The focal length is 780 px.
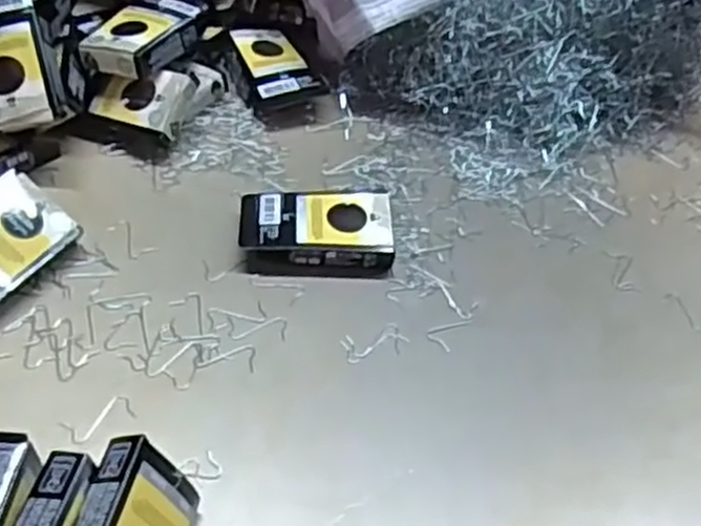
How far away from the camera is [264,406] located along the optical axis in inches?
16.87

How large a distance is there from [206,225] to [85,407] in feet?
0.50

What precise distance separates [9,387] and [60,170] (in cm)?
17.9

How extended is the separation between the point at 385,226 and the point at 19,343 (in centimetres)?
23.0

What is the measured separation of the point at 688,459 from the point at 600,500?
0.07m

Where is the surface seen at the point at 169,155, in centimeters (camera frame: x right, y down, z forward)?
(-13.1, -7.7, 56.5)

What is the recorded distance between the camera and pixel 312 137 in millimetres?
597

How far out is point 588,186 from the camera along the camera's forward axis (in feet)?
1.95

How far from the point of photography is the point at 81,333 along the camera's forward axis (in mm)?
446

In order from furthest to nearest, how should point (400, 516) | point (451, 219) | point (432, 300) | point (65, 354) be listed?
point (451, 219) → point (432, 300) → point (65, 354) → point (400, 516)

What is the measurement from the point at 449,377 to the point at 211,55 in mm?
340

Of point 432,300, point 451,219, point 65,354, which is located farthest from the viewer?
point 451,219

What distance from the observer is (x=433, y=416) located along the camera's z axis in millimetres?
432

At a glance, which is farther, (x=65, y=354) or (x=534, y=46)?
(x=534, y=46)

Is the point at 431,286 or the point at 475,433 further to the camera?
the point at 431,286

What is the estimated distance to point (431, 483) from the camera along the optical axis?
0.40 meters

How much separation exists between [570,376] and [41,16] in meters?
0.42

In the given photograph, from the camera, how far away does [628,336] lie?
494mm

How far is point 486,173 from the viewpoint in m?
0.59

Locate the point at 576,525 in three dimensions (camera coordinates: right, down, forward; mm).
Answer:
(116, 135, 392)

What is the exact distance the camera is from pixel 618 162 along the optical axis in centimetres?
62.1

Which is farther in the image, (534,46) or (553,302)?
(534,46)

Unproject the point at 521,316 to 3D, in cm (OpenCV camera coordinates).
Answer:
(10.9, 3.4, 49.1)
